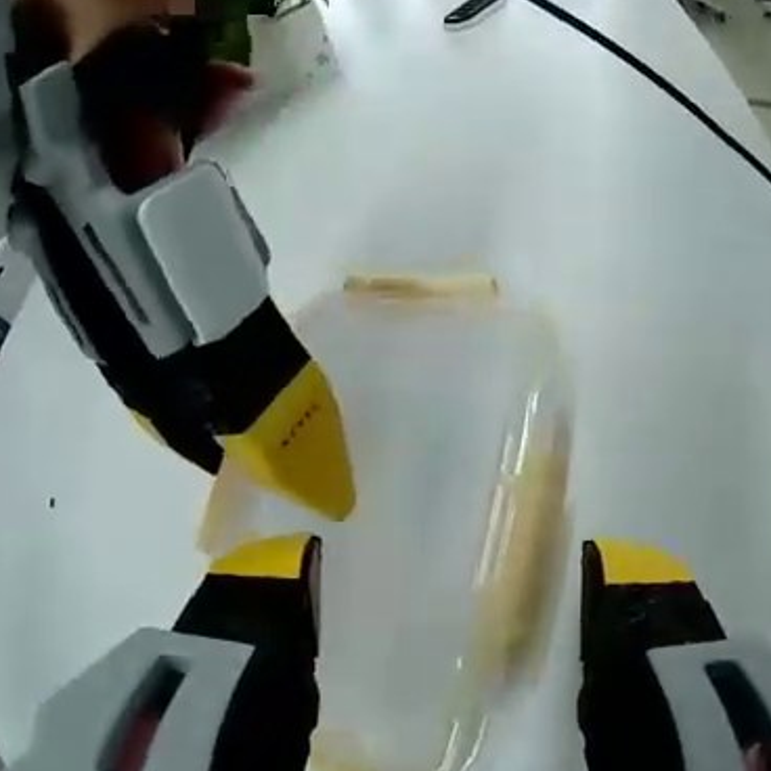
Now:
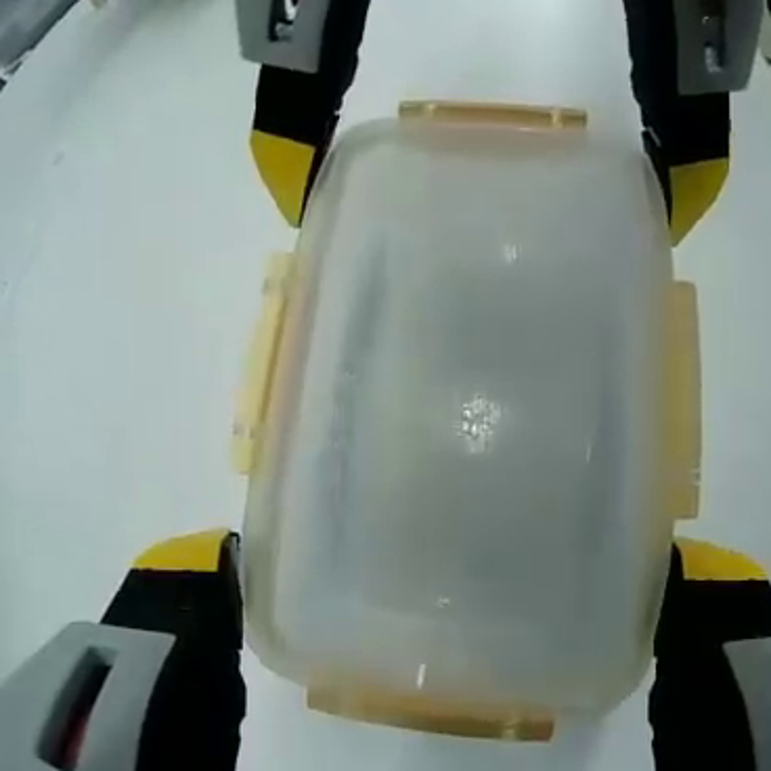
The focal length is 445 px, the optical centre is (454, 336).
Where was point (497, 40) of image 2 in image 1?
[481, 209]
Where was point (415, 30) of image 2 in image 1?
[406, 204]
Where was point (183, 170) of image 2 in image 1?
hidden
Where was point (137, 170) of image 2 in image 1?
hidden
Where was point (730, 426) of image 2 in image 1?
hidden
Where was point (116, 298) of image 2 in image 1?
[162, 471]
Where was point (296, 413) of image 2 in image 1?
hidden
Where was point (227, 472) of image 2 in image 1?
hidden
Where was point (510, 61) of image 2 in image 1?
[491, 234]
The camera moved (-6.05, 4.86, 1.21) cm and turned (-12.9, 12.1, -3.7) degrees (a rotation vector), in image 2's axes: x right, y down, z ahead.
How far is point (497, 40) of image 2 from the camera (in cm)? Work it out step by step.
Same point in image 1: (481, 209)
Lens distortion: too large to triangulate
Estimated depth: about 24.4 cm
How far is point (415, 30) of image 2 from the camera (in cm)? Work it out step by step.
Same point in image 1: (406, 204)
Lens distortion: too large to triangulate
Estimated depth: about 25.3 cm
